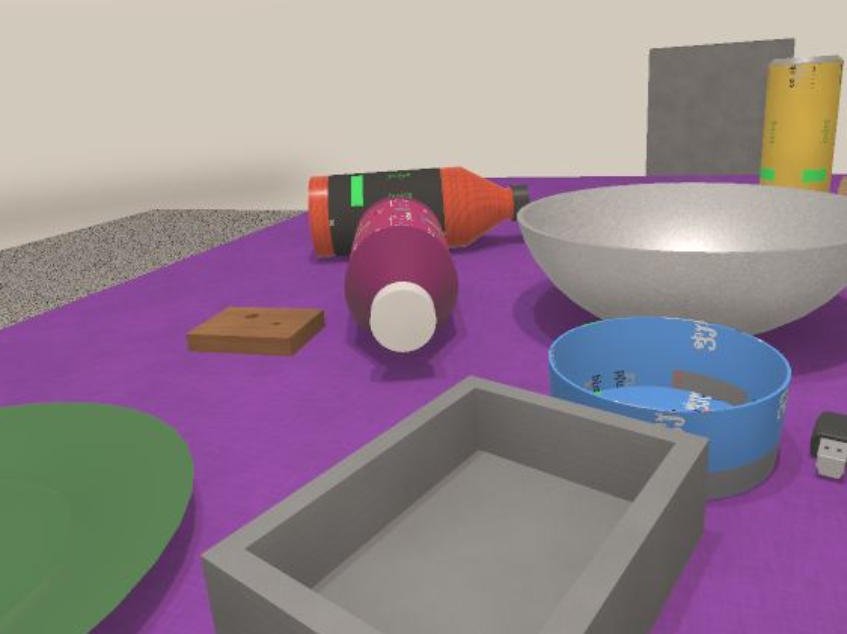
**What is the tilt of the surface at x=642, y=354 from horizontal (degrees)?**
86

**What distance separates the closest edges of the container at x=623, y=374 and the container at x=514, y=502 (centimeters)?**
0.4

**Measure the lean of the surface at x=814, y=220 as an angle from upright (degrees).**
25

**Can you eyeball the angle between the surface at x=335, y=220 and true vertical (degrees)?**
4

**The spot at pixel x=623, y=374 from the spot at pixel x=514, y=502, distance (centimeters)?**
10.0

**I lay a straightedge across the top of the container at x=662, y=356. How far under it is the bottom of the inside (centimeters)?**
3.1

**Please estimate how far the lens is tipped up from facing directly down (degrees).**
70

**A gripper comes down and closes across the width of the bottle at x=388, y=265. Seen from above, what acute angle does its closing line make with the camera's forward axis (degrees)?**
87

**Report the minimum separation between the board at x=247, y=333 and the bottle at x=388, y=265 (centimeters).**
2.1

